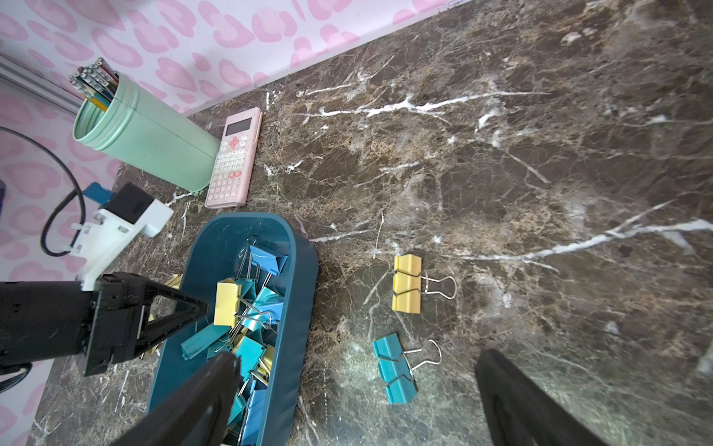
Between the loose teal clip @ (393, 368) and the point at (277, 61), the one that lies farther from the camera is the point at (277, 61).
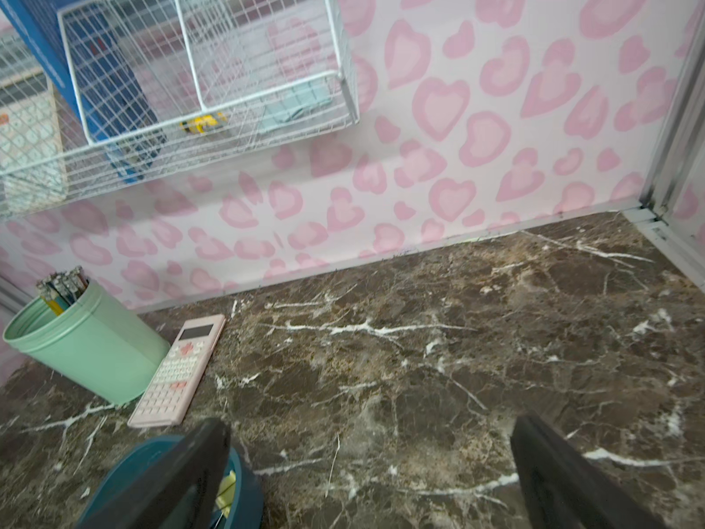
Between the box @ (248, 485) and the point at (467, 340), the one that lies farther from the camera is the point at (467, 340).
